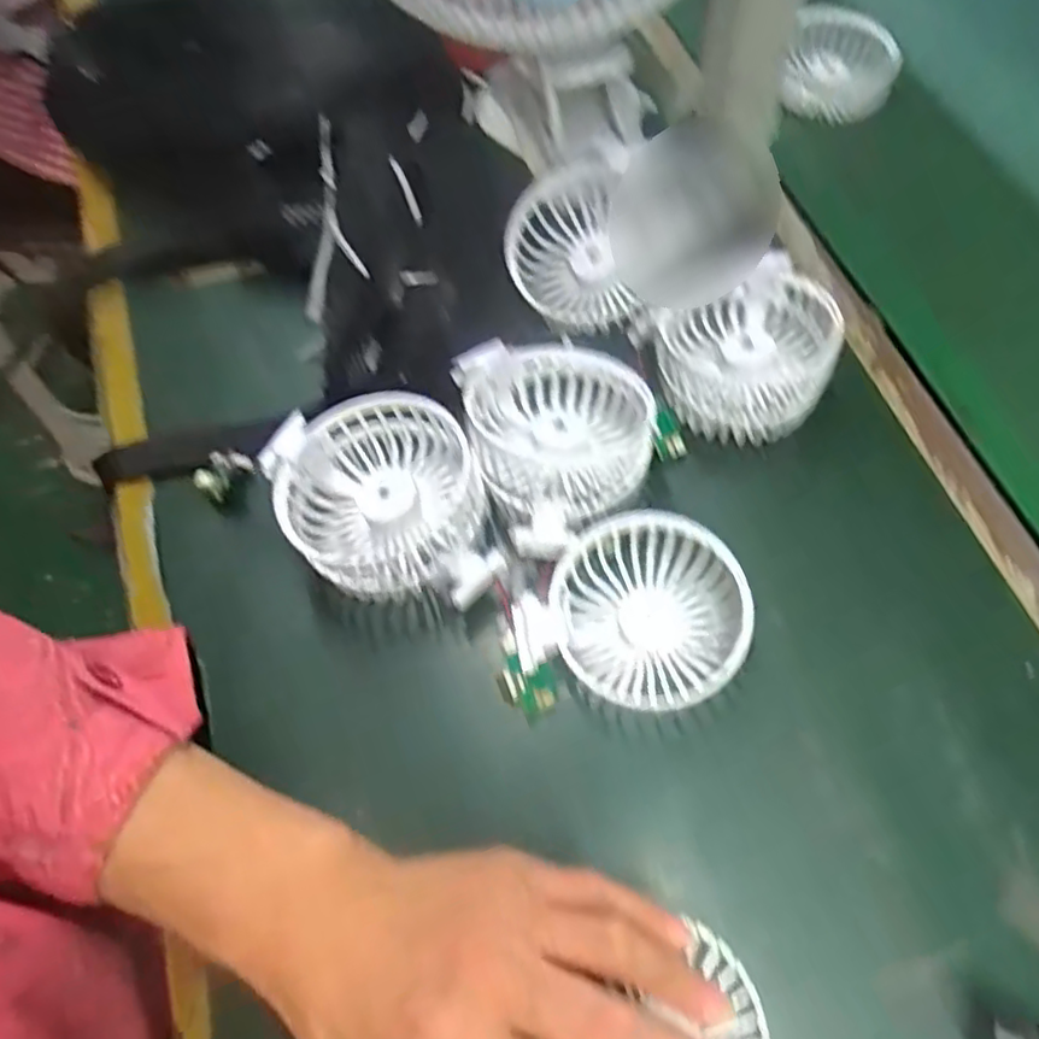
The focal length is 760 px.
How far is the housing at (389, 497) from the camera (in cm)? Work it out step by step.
Endpoints: (279, 528), (479, 468)
True size ≈ 10.0 cm
Apparent size = √((479 − 279)² + (528 − 468)²) = 209 px
Distance = focal length × true size / apparent size = 760 × 10.0 / 209 = 36.4 cm
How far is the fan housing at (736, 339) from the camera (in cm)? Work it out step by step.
Endpoints: (667, 402), (840, 309)
True size ≈ 10.4 cm
Apparent size = √((840 − 667)² + (402 − 309)²) = 196 px
Distance = focal length × true size / apparent size = 760 × 10.4 / 196 = 40.3 cm
